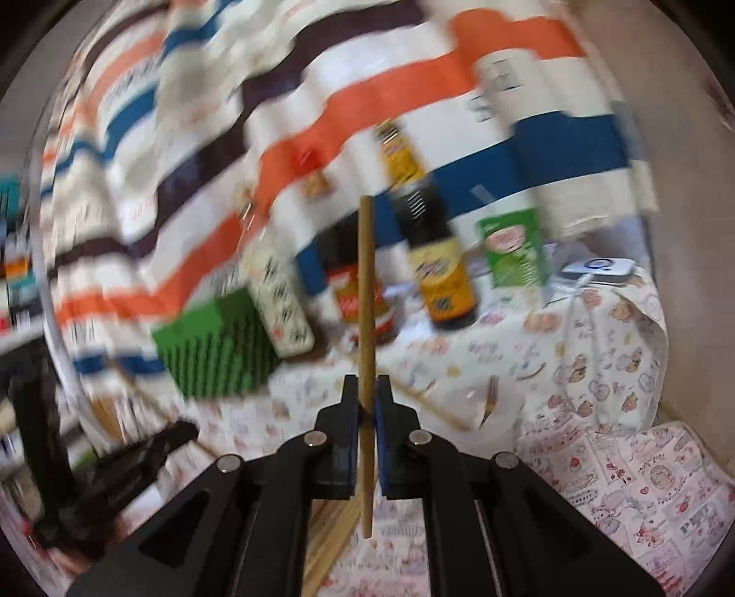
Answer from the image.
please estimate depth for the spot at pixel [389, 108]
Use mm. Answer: approx. 264 millimetres
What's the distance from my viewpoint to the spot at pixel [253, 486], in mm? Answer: approx. 65 millimetres
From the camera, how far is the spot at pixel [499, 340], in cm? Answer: approx. 27.2 centimetres
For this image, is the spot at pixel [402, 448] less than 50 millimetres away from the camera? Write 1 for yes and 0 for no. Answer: 0
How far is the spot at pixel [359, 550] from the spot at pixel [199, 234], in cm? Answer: approx. 47.1 centimetres
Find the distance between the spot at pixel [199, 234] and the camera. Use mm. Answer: approx. 375 millimetres
